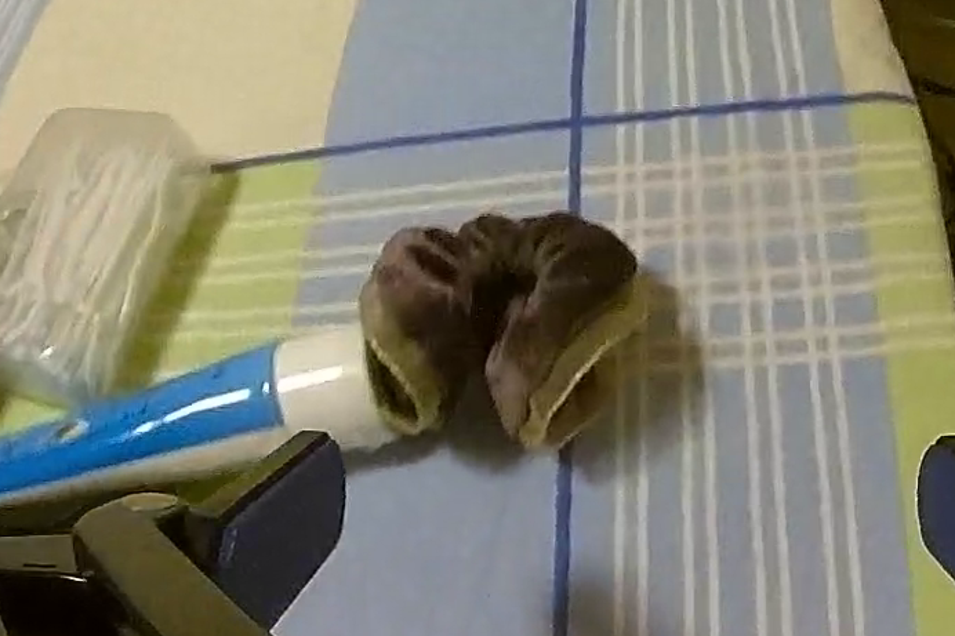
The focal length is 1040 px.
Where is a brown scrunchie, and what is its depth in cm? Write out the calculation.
Position in the image: (522, 302)
Edge pixels: (363, 330), (634, 330)
Size in pixels = 634 − 363 = 271 px
Real size ≈ 5.6 cm
Depth = focal length × real size ÷ size in pixels = 1040 × 5.6 ÷ 271 = 21.5 cm
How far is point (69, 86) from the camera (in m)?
0.333
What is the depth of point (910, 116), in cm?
26.7
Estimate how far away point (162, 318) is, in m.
0.267
